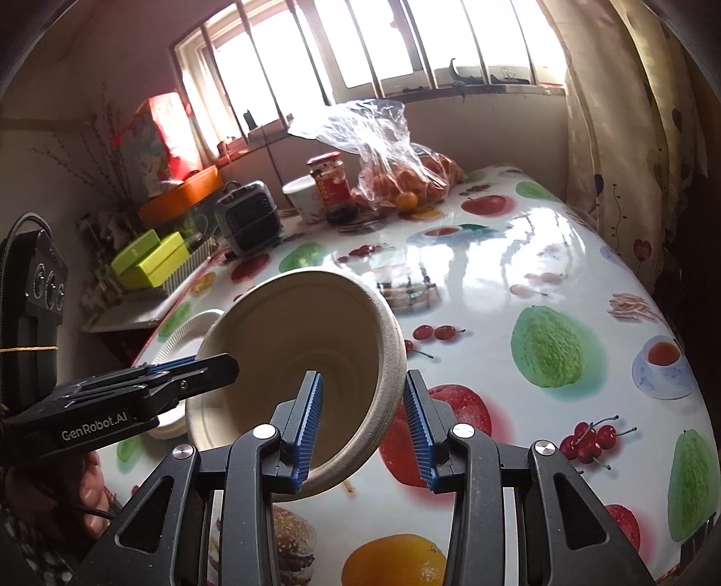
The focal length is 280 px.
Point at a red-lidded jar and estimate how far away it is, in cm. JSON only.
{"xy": [326, 167], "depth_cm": 44.8}
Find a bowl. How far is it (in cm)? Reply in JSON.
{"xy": [321, 320], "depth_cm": 17.4}
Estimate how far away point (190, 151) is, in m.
0.648
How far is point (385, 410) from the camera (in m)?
0.099
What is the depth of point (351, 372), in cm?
16.3
